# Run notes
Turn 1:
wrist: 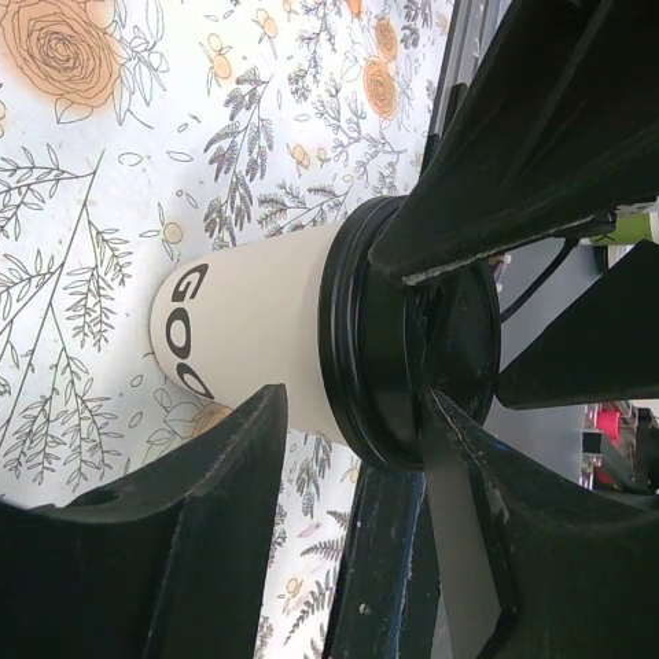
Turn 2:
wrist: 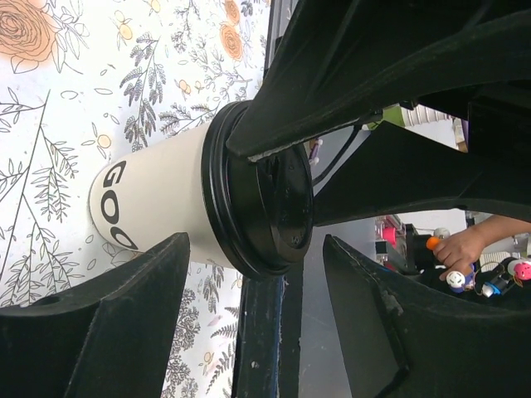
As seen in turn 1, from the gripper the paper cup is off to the left.
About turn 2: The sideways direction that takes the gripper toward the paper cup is left.
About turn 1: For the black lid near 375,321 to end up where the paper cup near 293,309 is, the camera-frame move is 1 inch left, 0 inches up and 1 inch forward.
